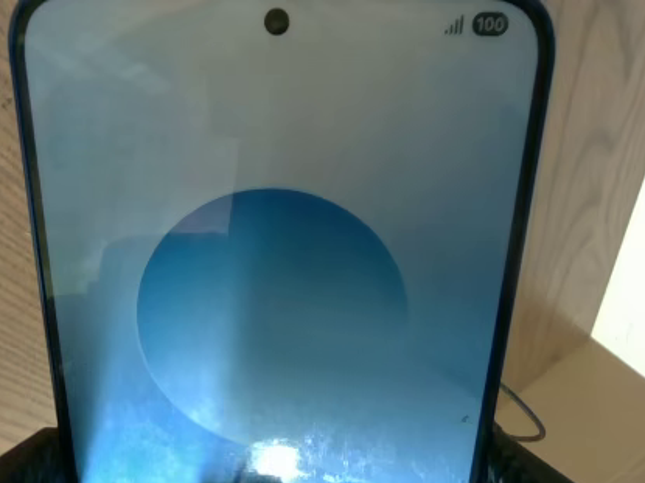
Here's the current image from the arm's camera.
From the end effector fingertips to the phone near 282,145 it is 58mm.
